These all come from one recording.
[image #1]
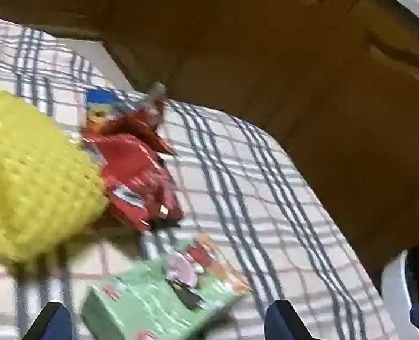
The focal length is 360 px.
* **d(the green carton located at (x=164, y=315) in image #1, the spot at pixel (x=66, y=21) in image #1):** 56.5 inches
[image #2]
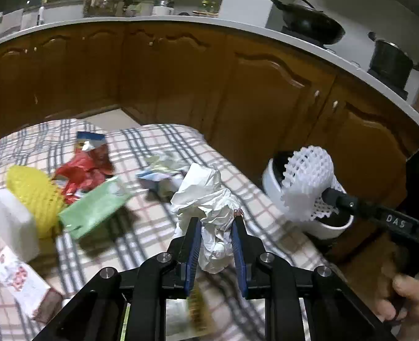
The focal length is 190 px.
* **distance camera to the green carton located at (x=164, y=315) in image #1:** 6.7 inches
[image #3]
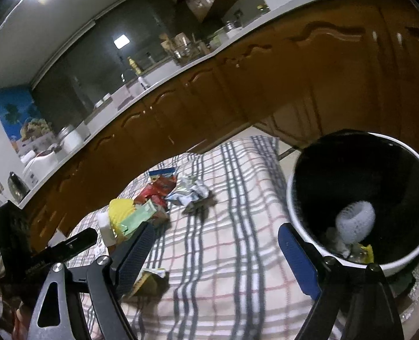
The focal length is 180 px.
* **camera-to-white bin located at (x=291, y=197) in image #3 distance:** 7.0 inches
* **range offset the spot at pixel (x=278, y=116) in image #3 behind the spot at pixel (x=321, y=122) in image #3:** 14.2 inches
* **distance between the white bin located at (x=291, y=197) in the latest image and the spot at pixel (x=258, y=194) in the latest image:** 2.6 inches
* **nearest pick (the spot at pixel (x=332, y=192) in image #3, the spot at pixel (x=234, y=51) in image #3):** the spot at pixel (x=332, y=192) in image #3
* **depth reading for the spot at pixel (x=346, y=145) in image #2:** 20.2 inches
